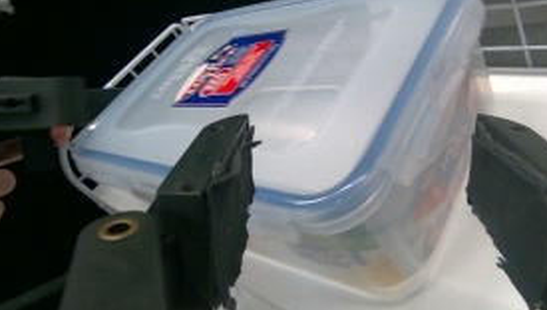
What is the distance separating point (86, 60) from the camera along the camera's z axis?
1136 millimetres

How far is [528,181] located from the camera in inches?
2.94

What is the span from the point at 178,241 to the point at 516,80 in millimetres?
456

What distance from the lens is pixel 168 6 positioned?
1231 millimetres

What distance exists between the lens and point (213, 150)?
0.292 ft

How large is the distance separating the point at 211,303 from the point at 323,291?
1.144 ft

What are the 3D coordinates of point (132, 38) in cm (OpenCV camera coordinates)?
(-37.5, -31.4, 119.1)

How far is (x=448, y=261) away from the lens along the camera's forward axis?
35.8 cm

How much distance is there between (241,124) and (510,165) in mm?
59

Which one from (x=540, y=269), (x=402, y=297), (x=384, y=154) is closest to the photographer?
(x=540, y=269)

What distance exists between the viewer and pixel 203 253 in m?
0.077

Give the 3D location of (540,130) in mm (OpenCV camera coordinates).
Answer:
(250, -23, 378)

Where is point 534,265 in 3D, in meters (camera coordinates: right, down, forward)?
(0.047, 0.020, 0.074)

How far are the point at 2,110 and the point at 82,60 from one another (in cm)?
100.2

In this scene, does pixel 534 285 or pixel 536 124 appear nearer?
pixel 534 285

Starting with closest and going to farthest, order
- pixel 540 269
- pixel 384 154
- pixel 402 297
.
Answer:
pixel 540 269 < pixel 384 154 < pixel 402 297

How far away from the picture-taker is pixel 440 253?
364 mm

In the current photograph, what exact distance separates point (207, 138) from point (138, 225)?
2.8cm

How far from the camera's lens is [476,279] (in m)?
0.337

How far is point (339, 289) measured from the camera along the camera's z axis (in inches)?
15.75

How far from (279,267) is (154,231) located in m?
0.399

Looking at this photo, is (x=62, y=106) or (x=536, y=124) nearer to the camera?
(x=62, y=106)
